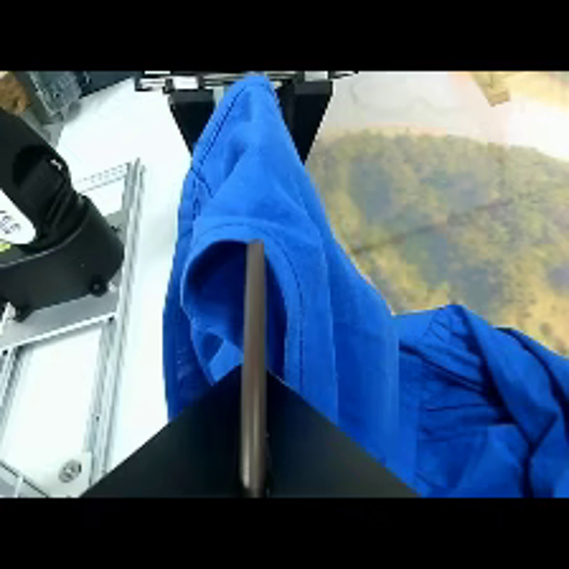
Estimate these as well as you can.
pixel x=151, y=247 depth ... 71.1 centimetres
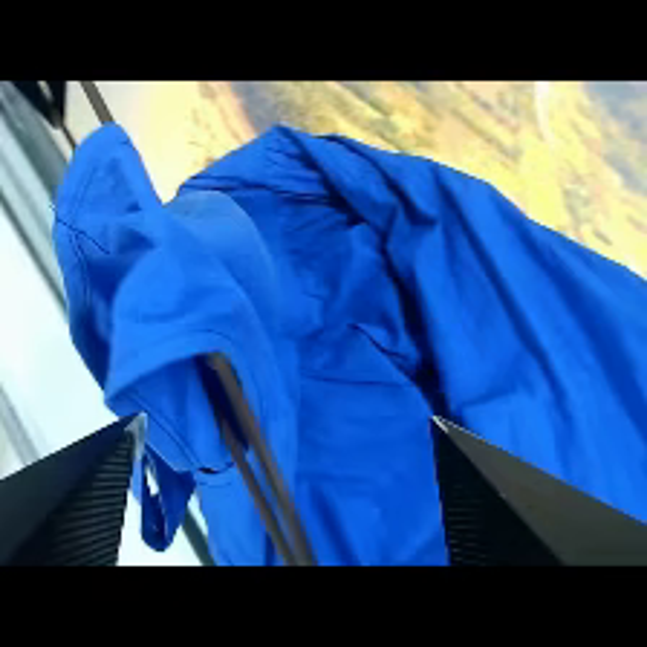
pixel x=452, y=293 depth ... 51.1 centimetres
